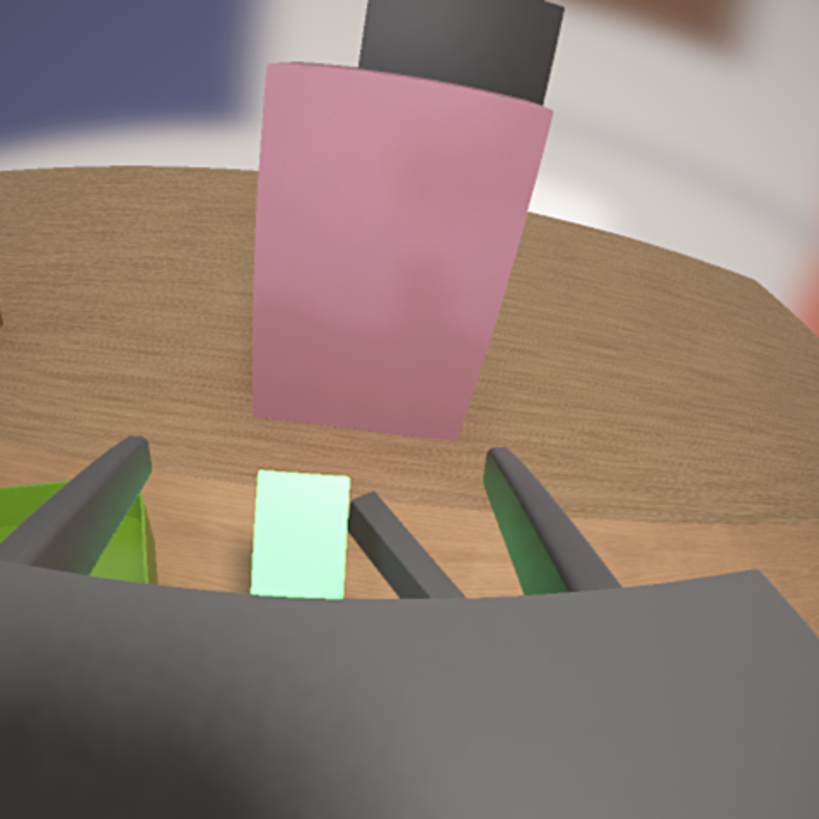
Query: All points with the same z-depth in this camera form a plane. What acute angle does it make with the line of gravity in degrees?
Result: 38°.
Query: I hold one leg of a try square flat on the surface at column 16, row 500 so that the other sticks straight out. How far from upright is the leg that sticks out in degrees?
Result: 90°.
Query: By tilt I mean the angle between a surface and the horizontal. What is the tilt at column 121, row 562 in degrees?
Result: 0°.
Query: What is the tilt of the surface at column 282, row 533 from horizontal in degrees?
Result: 40°.
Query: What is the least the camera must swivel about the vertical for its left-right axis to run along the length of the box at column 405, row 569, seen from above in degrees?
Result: 52°.
